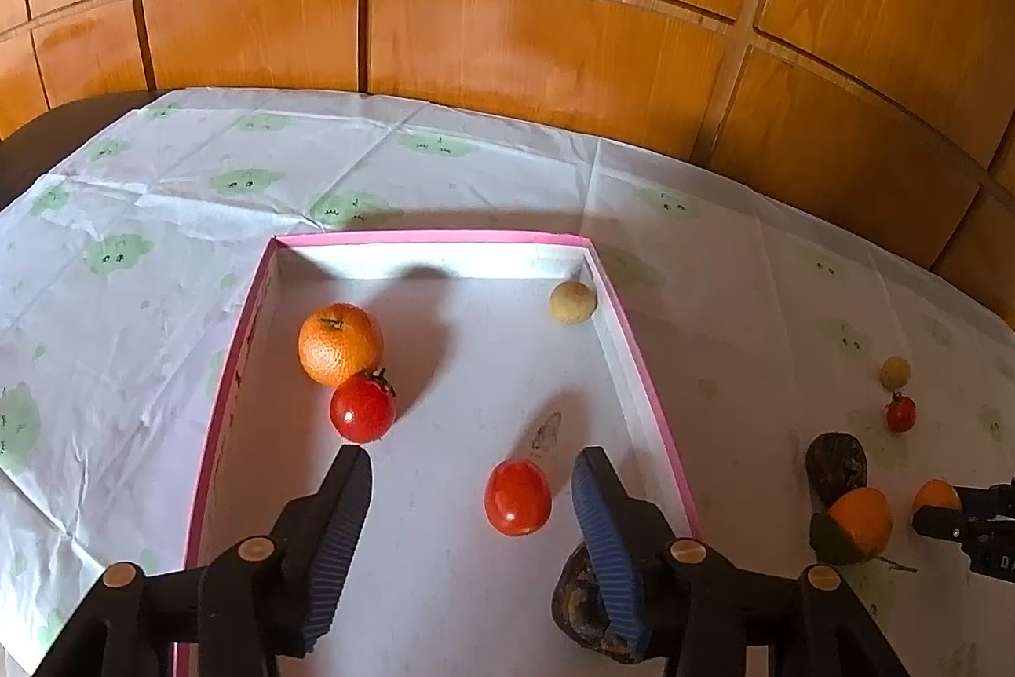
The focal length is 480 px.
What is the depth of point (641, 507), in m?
0.089
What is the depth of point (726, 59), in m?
0.363
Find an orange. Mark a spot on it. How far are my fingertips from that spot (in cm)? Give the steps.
Where the fingertips would meet: pixel (468, 455), depth: about 13.1 cm
Orange: pixel (340, 338), depth: about 20.0 cm
Ahead = object depth - fingertip depth = 20.0 - 13.1 = 6.9 cm
Right of the fingertips: about -5.5 cm
Down from the fingertips: about -3.1 cm
Straight-line distance = sqrt(ahead^2 + right^2 + down^2) = sqrt(6.9^2 + (-5.5)^2 + (-3.1)^2) = 9.4 cm
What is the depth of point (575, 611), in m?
0.143
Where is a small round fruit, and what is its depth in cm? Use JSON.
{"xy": [571, 300], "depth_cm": 25.1}
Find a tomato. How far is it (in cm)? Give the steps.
Position in the image: (519, 495)
Opposite edges: (484, 497), (551, 497)
Span in the image = 551 - 484 = 67 px
Physical span: about 2.5 cm
Distance from the camera = focal length * physical span / span in the image = 480 * 2.5 / 67 = 17.9 cm
